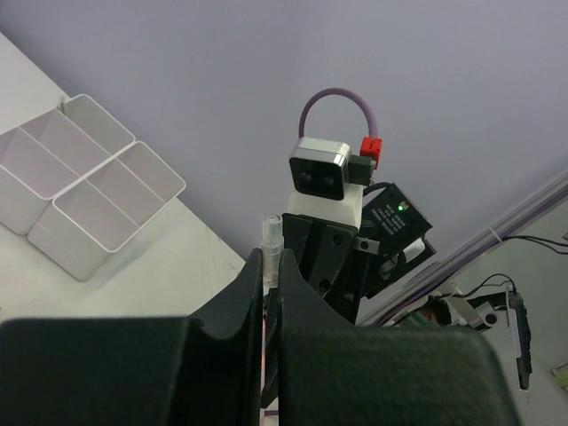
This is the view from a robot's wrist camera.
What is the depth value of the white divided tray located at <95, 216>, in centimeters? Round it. roughly 46 centimeters
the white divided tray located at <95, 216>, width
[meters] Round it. roughly 0.09 meters
